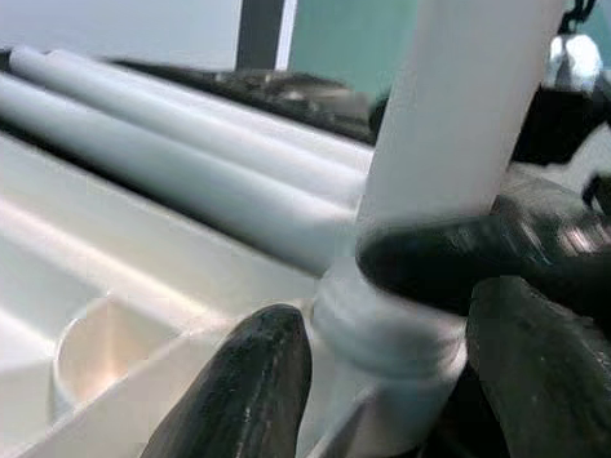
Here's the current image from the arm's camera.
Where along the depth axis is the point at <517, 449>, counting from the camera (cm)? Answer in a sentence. The distance between the lens and the point at <517, 449> is 7.3 cm.
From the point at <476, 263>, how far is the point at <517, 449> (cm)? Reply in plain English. Straight-line distance, the point at <476, 263> to the point at <517, 449>: 3.7 cm.
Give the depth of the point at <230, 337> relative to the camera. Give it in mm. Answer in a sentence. The point at <230, 337> sits 84 mm from the camera.
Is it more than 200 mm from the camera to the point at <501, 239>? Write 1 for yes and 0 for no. 0
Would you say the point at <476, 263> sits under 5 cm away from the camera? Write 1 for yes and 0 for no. 0
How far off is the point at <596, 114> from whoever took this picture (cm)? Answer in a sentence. The point at <596, 114> has a depth from the camera of 14.4 cm.
